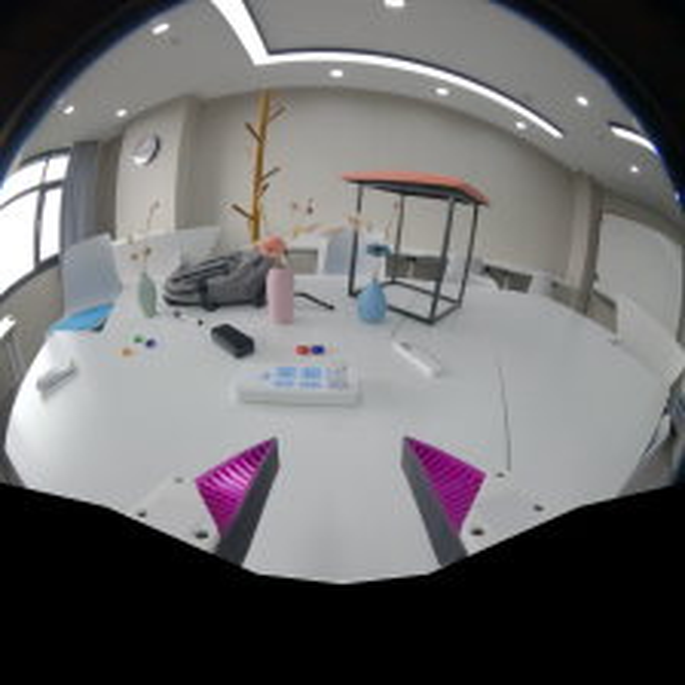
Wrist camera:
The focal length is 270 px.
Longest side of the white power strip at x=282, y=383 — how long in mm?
211

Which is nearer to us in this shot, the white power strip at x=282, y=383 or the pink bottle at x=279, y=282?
white power strip

